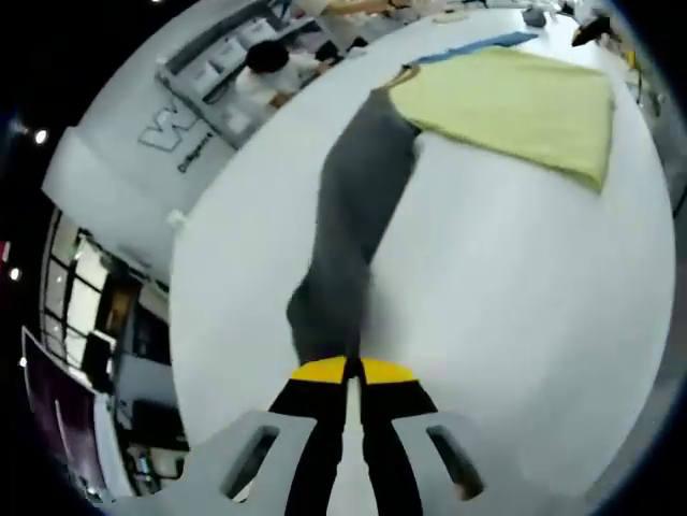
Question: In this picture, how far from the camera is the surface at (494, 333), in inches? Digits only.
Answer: 4.4

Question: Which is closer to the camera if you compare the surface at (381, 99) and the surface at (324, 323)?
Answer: surface at (324, 323)

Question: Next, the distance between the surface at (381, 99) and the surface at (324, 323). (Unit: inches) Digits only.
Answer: 14.0

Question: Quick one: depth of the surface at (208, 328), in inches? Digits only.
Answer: 11.0

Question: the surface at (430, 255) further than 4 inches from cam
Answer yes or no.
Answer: yes

